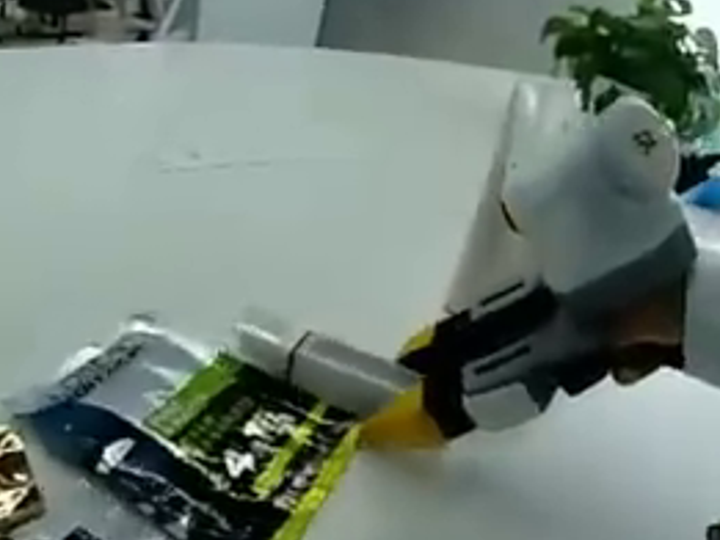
Question: Give me the range from the camera to the potted plant seen at (x=638, y=48). [mm] Leave out the unit.
Answer: 930

Question: Does point (x=216, y=108) sit beyond the 1400mm mark from the camera?
Answer: No.

Question: which is deeper point (x=310, y=196) or point (x=368, y=37)
Answer: point (x=368, y=37)

Question: Ranking point (x=384, y=20) and point (x=417, y=502) by distance from the camera, which comes out farther?
Answer: point (x=384, y=20)

Question: What is the distance between the camera and point (x=657, y=301) (mm)? Leave out the unit.
Answer: 221

Question: So how far away from us is point (x=280, y=252) in this picture (mm)? Leave out the unit.
Answer: 452

